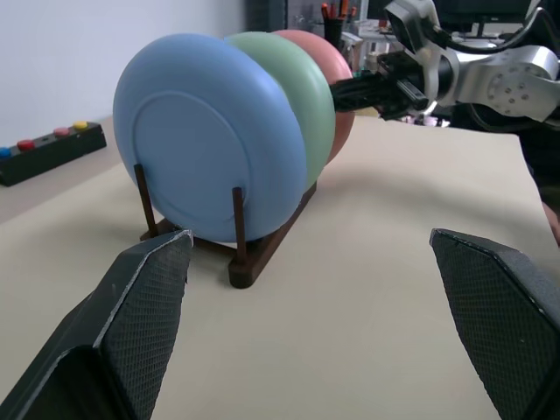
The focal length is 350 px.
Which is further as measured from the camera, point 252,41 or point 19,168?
point 19,168

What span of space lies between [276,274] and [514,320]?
0.861 ft

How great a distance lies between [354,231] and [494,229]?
0.157 m

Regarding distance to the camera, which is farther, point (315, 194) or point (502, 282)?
point (315, 194)

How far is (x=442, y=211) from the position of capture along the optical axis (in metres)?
0.414

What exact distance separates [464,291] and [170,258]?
0.073 meters

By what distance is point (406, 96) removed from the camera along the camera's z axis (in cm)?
35.1

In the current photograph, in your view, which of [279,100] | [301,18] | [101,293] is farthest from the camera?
[301,18]

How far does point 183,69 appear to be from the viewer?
9.37 inches

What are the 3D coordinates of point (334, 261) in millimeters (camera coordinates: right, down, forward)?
(53, 48, 337)

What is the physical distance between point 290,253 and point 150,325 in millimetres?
279

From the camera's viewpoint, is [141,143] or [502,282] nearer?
[502,282]

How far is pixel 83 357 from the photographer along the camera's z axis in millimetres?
56

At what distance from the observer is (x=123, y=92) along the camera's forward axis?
0.272 metres

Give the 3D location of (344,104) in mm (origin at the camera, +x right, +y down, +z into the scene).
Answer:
(67, -112, 360)

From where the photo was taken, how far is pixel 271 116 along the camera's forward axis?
9.31 inches

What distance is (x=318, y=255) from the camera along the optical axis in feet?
1.132

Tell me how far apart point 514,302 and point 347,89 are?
1.071ft

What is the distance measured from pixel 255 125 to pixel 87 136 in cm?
44.6

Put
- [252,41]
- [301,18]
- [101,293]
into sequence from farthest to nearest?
[301,18] > [252,41] > [101,293]

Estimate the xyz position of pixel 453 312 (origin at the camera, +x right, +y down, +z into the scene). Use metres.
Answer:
(0.046, 0.027, 0.091)

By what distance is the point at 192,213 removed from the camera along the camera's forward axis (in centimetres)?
31.1

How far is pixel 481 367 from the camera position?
0.077 meters
